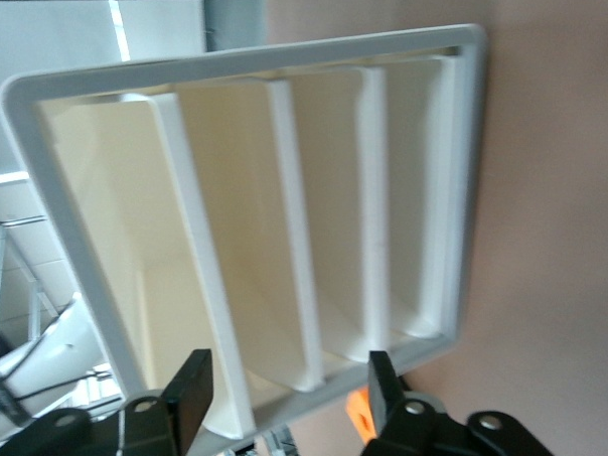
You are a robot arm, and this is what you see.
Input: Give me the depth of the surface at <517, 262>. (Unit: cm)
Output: It's roughly 29.5 cm from the lens.
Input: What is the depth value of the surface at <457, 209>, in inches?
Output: I'd estimate 12.7 in.
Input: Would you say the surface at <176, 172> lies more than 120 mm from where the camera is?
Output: yes
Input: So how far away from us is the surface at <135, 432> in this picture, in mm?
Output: The depth is 100 mm.
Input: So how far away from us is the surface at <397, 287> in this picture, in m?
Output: Estimated at 0.376 m.
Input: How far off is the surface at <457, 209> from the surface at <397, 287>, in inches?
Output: Just about 3.9 in.
